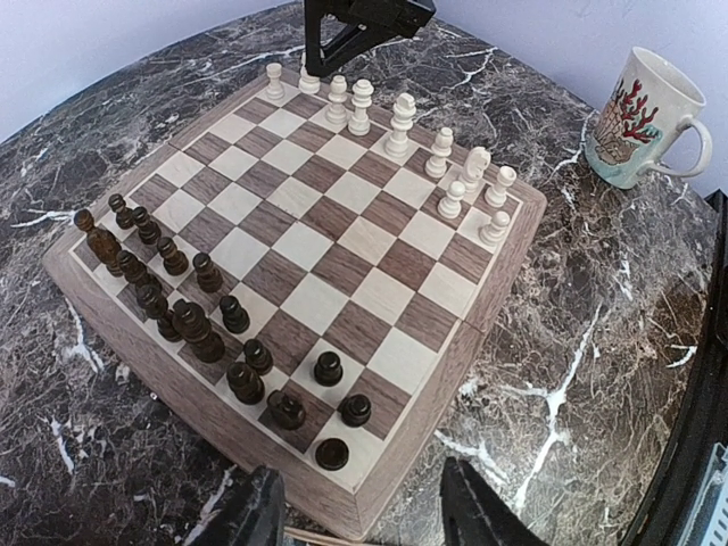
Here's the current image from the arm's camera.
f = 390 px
* **true distance the spot at x=311, y=394 to the spot at x=74, y=22:** 20.1 inches.
* **distance from the spot at x=88, y=489 to the spot at x=57, y=441:** 1.6 inches.
* **the spot at x=52, y=511–the spot at x=201, y=370 distance:** 5.9 inches.
* **the spot at x=74, y=22 depth beyond the spot at x=52, y=511:** 6.3 inches.
* **the spot at x=88, y=489 camera distance:** 7.0 inches.
